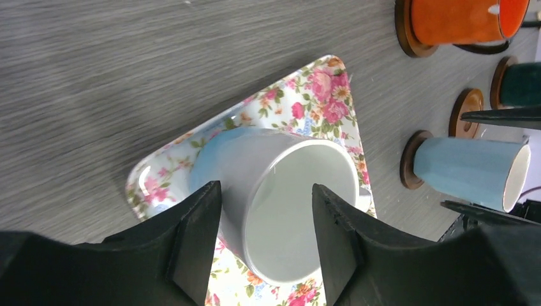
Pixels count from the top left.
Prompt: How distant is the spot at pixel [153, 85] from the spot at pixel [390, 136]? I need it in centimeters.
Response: 29.6 cm

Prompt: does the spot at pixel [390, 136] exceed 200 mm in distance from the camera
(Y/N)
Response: Y

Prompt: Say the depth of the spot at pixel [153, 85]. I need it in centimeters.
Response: 18.0 cm

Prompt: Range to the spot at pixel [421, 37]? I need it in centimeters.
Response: 32.0 cm

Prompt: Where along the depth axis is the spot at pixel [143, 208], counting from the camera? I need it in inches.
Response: 7.2 in

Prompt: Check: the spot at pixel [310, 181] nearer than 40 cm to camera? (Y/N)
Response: Y

